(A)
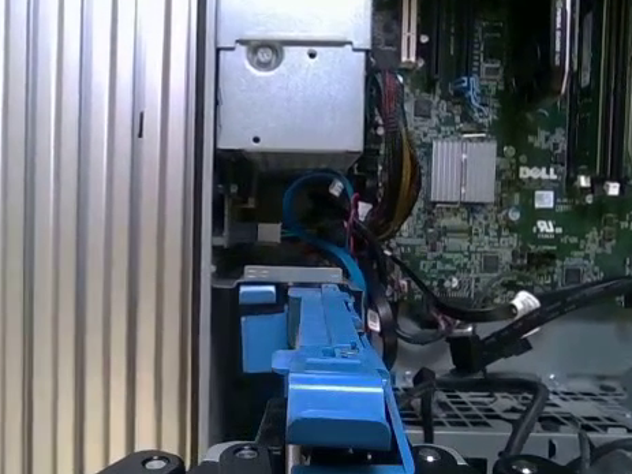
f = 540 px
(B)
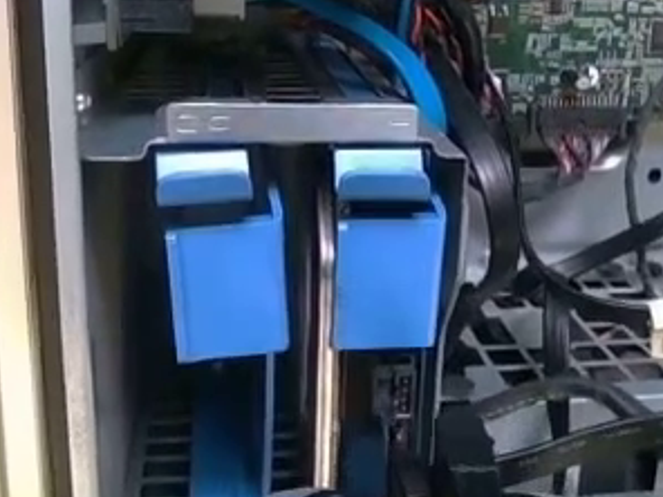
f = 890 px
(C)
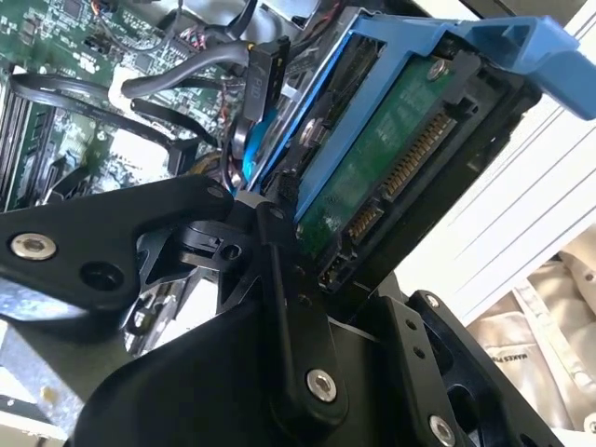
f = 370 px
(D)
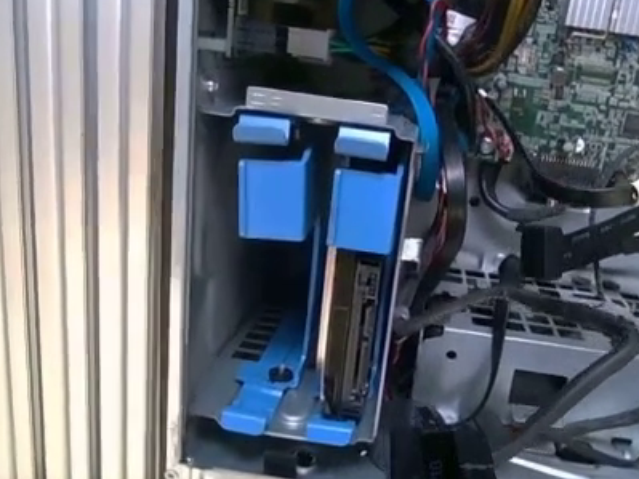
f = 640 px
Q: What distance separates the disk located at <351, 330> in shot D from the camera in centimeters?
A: around 22.2 cm
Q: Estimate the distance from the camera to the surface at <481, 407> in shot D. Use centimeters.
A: around 26.6 cm
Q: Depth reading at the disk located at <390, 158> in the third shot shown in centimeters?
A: around 9.8 cm
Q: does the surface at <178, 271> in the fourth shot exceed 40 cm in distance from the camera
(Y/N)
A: N
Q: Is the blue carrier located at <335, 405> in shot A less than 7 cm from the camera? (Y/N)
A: N
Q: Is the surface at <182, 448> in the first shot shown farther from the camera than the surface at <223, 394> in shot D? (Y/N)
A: Y
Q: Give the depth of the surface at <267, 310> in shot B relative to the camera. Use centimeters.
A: around 16.5 cm
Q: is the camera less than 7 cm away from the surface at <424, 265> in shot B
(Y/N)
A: N
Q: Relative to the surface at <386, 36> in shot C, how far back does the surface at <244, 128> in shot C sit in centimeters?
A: around 10.1 cm
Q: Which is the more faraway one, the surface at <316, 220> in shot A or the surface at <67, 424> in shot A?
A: the surface at <67, 424> in shot A
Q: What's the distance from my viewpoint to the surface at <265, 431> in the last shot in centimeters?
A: around 22.8 cm
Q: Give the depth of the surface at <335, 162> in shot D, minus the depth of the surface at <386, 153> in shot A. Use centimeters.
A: -10.6 cm
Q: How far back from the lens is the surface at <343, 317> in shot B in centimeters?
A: around 16.7 cm
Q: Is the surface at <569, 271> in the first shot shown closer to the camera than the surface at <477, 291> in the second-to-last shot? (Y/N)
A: Y
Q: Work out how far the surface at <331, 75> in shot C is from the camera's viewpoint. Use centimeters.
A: around 16.3 cm
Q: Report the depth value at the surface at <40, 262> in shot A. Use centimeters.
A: around 38.6 cm
